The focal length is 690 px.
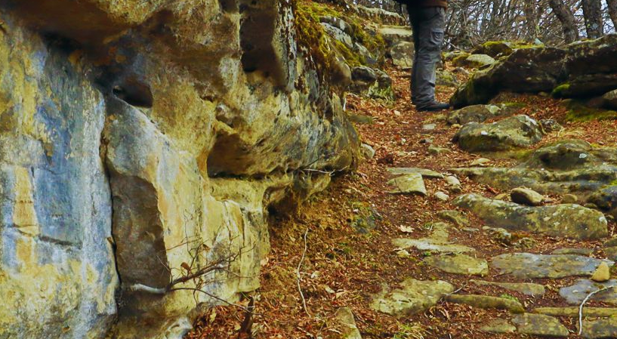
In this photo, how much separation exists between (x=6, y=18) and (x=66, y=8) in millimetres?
277

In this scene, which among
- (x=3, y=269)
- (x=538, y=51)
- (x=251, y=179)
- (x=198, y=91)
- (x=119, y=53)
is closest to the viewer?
(x=3, y=269)

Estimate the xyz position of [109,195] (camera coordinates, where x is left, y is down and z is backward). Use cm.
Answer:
(112, 14, -378)

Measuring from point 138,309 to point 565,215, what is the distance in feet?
15.3

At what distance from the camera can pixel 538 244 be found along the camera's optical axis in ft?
21.9

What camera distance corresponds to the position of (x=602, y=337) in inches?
200

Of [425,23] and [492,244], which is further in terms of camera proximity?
[425,23]

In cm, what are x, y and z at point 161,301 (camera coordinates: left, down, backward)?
(84, 74, -390)

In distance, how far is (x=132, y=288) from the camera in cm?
384

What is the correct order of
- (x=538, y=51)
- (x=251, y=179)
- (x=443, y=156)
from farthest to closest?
(x=538, y=51), (x=443, y=156), (x=251, y=179)

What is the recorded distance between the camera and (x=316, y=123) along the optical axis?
629 centimetres

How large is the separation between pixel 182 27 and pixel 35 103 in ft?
3.66

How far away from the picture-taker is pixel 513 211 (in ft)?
23.8

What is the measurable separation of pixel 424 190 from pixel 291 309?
312 cm

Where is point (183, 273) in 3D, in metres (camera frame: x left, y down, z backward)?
(0.75, 0.60, -4.07)

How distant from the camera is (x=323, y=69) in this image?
659cm

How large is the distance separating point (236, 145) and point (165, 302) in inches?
62.2

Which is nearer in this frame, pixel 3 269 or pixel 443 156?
pixel 3 269

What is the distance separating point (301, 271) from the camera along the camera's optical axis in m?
5.67

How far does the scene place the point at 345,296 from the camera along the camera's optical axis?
536 cm

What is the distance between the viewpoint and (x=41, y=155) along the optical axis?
128 inches

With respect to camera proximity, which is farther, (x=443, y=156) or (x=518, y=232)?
(x=443, y=156)

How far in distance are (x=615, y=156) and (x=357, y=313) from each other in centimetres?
449
